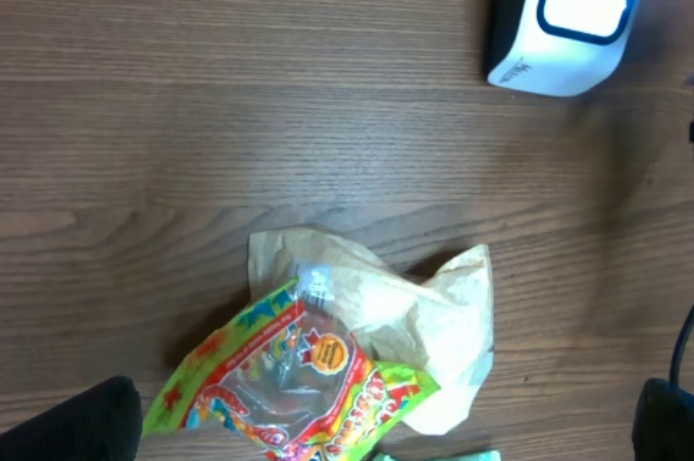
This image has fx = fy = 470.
Prompt: Move the end effector until it points at the white rounded plastic barcode scanner located at (561, 16) — how far in each direction, sideways and vertical, in cm? Reply in plain English.
Response: 12.8 cm right and 6.9 cm up, roughly.

Prompt: Advance the TCP 15 cm along its approach direction: would it remain short of the white rounded plastic barcode scanner located at (561, 16)? Answer yes or no.
Response: Yes.

